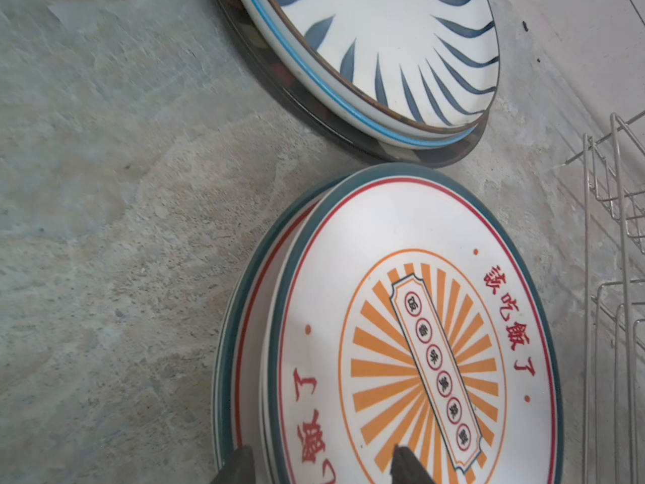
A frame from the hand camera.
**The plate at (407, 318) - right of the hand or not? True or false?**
true

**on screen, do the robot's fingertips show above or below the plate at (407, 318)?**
below

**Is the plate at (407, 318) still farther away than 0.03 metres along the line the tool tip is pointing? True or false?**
true

